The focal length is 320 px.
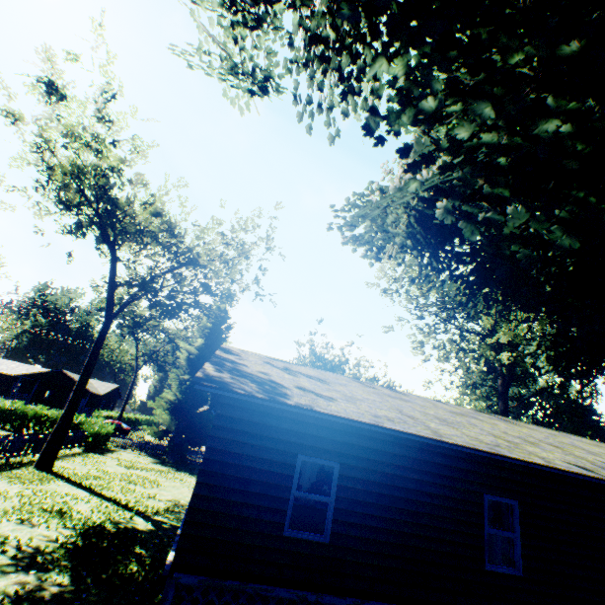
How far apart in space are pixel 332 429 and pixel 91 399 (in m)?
60.1

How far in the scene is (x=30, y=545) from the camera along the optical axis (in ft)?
26.8

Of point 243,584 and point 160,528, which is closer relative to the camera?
point 243,584

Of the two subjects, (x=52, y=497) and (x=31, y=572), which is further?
(x=52, y=497)

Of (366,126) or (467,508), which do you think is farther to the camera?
(467,508)

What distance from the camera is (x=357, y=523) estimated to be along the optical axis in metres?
7.12

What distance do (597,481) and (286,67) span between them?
1404 centimetres

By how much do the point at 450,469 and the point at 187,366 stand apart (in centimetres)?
2695

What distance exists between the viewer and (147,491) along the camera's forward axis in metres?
16.2

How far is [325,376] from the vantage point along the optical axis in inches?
467

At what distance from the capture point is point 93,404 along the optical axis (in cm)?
5333

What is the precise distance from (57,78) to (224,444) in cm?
2416

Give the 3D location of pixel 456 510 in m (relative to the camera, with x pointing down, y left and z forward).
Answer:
(5.16, -3.81, 7.76)

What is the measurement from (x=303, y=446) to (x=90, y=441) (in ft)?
88.8

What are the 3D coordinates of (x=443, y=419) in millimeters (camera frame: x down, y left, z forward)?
(3569, -4272, 9524)

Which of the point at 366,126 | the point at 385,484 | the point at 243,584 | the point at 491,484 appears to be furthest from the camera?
the point at 491,484

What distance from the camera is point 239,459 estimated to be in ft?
23.0

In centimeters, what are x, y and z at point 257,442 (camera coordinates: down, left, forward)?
(322, 104, 721)

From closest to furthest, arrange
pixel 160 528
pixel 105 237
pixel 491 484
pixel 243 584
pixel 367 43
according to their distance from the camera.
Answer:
pixel 243 584 → pixel 367 43 → pixel 491 484 → pixel 160 528 → pixel 105 237

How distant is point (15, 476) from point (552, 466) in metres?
19.7

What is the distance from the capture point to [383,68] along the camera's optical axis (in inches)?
194

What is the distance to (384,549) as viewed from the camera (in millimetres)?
7071

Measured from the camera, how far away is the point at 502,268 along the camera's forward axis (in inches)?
365
